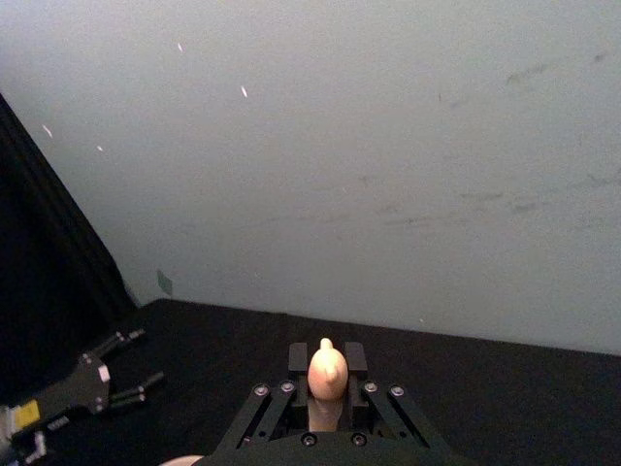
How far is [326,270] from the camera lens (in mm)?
559

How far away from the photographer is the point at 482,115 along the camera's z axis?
341 millimetres

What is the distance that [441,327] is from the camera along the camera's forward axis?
0.489 metres

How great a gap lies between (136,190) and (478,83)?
2.122ft

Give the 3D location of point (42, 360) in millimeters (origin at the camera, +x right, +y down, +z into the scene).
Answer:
(-635, 304, 902)

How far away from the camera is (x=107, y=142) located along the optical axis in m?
0.725

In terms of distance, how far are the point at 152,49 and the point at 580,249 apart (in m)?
0.575

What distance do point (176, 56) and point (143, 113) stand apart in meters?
0.143

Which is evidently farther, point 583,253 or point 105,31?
point 105,31

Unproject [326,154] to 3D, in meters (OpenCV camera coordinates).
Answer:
(0.022, -0.094, 0.458)

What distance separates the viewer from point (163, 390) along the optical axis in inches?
23.18

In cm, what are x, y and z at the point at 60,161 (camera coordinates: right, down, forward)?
(-57.6, -16.7, 88.0)

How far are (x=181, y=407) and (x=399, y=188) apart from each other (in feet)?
1.383

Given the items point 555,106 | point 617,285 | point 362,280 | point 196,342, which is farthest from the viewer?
point 196,342

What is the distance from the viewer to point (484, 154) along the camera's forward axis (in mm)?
357

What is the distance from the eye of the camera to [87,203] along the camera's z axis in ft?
2.991

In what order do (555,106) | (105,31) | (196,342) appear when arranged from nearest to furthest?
(555,106)
(105,31)
(196,342)

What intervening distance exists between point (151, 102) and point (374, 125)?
375mm

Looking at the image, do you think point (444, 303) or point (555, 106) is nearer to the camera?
point (555, 106)

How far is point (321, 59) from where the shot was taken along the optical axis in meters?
0.401

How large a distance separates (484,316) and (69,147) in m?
0.864

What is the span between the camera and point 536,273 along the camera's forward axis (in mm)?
386
